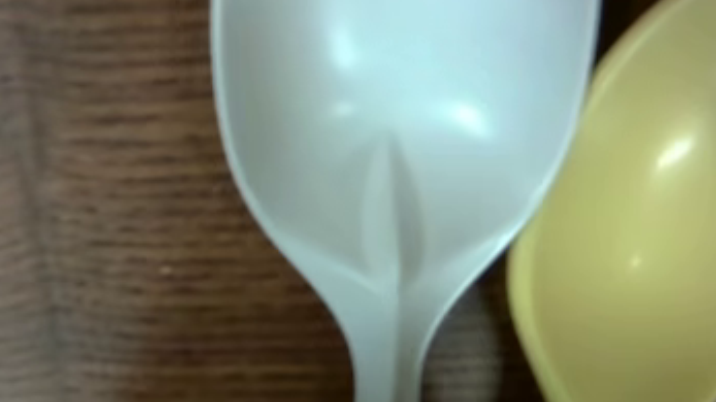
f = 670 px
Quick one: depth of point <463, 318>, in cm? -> 8.9 centimeters
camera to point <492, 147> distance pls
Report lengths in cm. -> 7.5 centimeters
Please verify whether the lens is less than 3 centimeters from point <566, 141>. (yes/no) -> no
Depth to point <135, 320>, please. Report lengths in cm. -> 8.5 centimeters
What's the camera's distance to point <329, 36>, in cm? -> 7.2 centimeters
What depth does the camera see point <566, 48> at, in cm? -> 7.4 centimeters
